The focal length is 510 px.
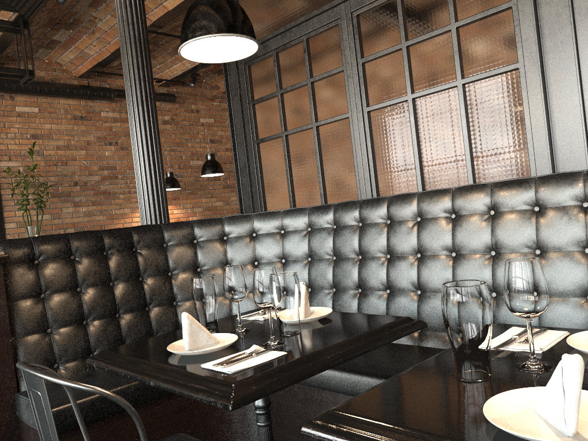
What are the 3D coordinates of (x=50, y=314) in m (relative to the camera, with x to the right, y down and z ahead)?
(-1.20, 0.46, 2.52)

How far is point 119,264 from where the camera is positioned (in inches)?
111

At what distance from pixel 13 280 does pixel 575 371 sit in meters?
2.44

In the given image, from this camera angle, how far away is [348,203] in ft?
9.11

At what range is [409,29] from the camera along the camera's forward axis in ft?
9.54

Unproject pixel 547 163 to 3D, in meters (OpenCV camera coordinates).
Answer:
(1.20, -0.27, 2.41)

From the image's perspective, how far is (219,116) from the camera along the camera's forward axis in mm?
8927

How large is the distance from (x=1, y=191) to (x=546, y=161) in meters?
6.37

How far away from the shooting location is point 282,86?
3686mm

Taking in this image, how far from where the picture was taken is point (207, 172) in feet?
20.0

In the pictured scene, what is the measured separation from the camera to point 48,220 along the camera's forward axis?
6.84 m

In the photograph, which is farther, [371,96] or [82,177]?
[82,177]

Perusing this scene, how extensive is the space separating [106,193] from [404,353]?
6.18 meters

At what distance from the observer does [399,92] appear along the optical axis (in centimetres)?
299

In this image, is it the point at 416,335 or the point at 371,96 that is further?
the point at 371,96

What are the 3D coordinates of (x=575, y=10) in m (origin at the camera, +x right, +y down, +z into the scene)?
(1.26, -0.94, 2.27)

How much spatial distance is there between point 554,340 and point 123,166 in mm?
7175

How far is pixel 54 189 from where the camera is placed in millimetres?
6923

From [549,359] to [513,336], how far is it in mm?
172

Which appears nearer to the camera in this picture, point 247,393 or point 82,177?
point 247,393

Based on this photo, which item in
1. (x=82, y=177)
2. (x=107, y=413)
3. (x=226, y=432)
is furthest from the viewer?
(x=82, y=177)

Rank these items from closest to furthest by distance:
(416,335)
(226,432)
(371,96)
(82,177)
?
(416,335) < (226,432) < (371,96) < (82,177)

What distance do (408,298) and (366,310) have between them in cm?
26
